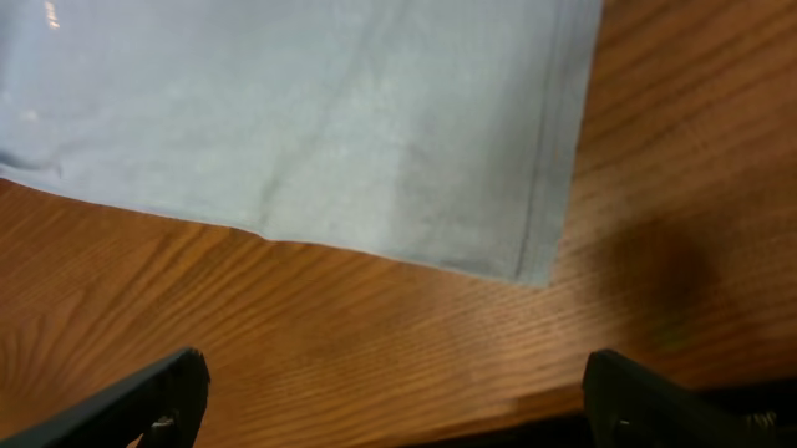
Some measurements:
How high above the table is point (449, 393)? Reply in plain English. Its height is 0.0 inches.
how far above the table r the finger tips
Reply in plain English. I'd estimate 4.4 inches.
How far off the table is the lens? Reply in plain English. The camera is at 7.1 inches.
